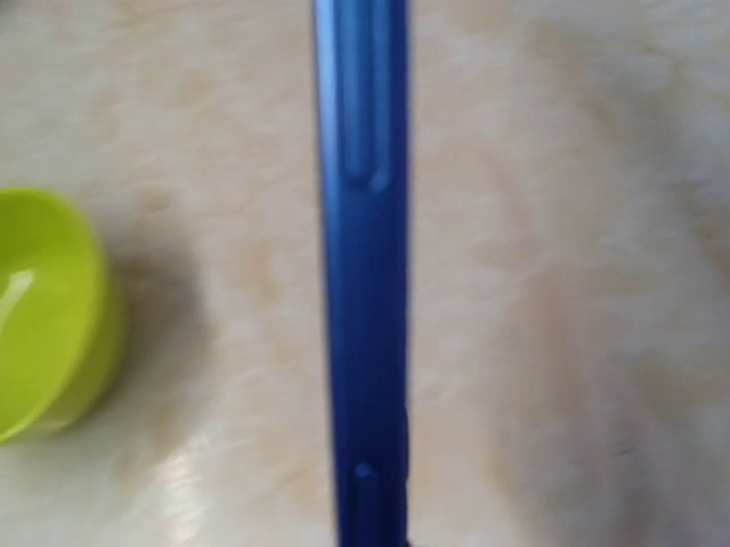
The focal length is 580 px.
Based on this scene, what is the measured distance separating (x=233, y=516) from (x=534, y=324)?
0.451ft

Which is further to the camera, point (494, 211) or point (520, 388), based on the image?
point (494, 211)

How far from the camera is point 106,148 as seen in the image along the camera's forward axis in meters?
0.29

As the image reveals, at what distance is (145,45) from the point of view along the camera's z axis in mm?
327

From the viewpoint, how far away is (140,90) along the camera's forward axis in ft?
1.02

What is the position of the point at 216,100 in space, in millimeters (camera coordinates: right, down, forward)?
(-76, -92, 297)

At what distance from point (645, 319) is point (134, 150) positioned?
0.842ft

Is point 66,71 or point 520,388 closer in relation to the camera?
point 520,388

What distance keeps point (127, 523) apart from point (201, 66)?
0.24 metres

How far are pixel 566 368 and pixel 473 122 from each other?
12.4 cm

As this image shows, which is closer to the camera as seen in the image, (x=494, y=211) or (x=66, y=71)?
(x=494, y=211)

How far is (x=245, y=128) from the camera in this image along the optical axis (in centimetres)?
28.6

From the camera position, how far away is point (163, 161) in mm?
284

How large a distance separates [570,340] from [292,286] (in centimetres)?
11.5

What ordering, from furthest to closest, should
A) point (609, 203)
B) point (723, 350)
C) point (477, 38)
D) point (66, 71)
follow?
point (66, 71) > point (477, 38) > point (609, 203) > point (723, 350)

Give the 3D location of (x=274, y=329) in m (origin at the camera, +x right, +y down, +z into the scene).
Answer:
(-0.035, 0.023, 0.237)

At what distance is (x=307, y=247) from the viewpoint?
0.825 feet

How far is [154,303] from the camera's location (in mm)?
250

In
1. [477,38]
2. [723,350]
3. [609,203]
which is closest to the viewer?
[723,350]

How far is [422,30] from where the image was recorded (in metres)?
0.30

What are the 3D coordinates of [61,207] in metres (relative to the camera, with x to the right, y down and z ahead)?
(-0.119, -0.026, 0.216)

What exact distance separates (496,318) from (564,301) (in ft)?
0.09

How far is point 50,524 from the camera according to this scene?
0.21 metres
